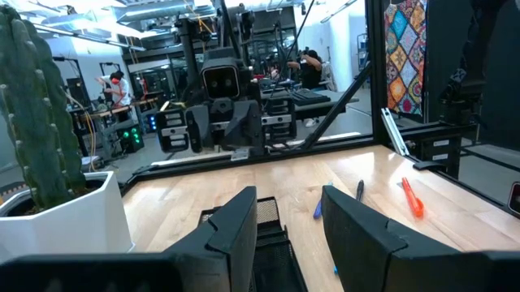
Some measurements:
fingertip-to-orange pen at (x=414, y=202) distance (cm) = 41.1
